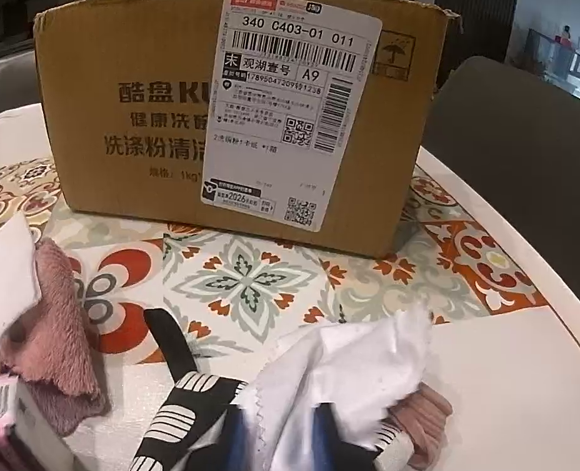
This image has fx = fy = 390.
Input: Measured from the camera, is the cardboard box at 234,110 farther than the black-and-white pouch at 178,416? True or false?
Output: True
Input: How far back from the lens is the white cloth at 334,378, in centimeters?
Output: 12.0
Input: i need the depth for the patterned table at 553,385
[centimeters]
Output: 16.4
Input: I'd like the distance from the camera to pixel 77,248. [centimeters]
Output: 22.2
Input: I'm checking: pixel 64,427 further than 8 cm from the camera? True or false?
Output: True
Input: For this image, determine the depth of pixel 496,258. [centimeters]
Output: 25.5
